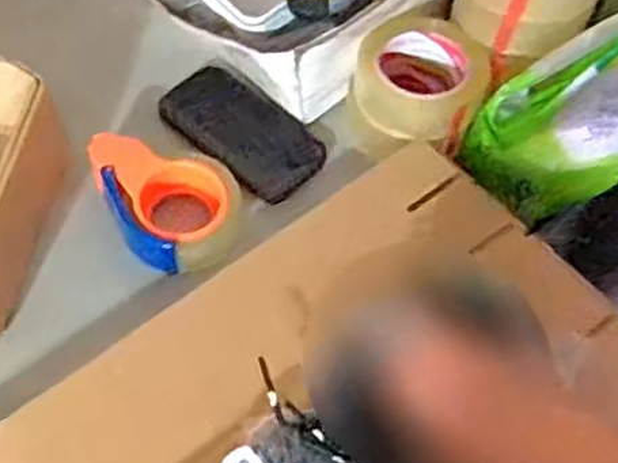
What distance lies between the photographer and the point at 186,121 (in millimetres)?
808

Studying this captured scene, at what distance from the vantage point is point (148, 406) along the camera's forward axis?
619 mm

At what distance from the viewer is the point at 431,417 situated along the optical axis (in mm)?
535

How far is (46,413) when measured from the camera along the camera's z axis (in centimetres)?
60.5

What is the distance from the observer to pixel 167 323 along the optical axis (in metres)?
0.637

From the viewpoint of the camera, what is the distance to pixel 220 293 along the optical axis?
2.119 feet

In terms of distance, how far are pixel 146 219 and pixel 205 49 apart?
0.685ft

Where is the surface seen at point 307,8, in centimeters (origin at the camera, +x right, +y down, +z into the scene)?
(-0.3, -20.4, 74.6)

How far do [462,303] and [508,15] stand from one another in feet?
0.891

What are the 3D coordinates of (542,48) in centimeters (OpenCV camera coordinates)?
(19.4, -15.8, 72.9)

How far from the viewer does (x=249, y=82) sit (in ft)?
2.591

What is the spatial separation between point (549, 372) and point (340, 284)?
0.558ft

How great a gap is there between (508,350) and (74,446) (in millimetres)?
315

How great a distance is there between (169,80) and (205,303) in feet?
0.896

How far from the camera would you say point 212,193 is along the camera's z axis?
705mm

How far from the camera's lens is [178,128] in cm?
81.0

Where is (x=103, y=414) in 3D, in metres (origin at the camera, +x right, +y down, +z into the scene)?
(-0.156, 0.138, 0.614)

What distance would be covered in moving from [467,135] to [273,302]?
0.246 m
